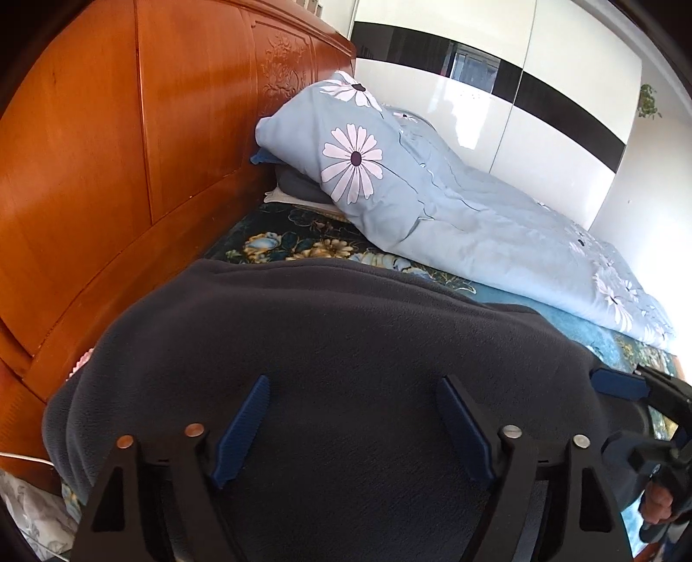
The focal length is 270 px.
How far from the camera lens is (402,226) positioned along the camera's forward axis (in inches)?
20.29

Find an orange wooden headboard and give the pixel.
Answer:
(130, 173)

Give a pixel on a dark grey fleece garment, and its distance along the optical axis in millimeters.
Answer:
(346,337), 126 millimeters

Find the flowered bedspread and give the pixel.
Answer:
(281, 242)

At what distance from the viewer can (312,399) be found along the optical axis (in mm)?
105

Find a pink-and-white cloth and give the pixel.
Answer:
(82, 359)

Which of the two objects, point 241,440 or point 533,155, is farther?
point 533,155

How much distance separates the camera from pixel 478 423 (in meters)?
0.076

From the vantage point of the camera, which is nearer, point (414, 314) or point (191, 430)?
point (191, 430)

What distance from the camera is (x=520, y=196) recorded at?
3.557ft

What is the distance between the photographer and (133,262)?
0.916ft

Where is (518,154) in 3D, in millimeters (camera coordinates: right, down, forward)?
(1134, -967, 1315)

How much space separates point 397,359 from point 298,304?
5.9 centimetres

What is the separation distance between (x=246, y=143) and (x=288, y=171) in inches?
4.61

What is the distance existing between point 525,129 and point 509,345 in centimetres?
188.0

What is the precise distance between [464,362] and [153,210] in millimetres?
410

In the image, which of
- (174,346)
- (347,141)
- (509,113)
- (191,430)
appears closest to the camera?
(191,430)

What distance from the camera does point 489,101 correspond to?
114.3 centimetres

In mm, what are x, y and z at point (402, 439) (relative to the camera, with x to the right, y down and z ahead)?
(21, 56, 93)

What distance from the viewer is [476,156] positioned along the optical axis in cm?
142.3

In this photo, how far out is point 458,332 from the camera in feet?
0.426
